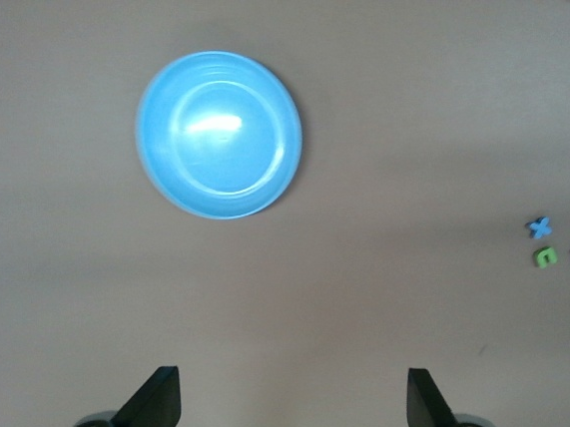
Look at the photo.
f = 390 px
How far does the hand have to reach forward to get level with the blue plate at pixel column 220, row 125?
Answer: 33.8 centimeters
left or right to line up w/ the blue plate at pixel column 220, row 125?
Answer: left
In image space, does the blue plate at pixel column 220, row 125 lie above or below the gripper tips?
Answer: above
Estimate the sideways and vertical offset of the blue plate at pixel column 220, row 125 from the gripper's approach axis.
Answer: left 11.3 centimeters, up 18.2 centimeters
